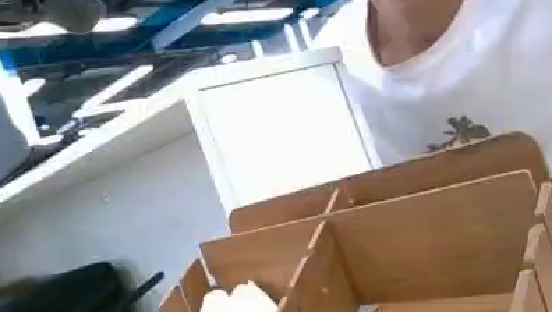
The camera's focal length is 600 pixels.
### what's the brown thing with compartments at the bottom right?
a wooden desk organizer

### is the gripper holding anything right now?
it doesn't look like it's holding anything that can be made out here.

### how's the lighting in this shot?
it's very bright, with the white areas washed out in places.

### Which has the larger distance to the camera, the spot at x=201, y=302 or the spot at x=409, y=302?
the spot at x=201, y=302

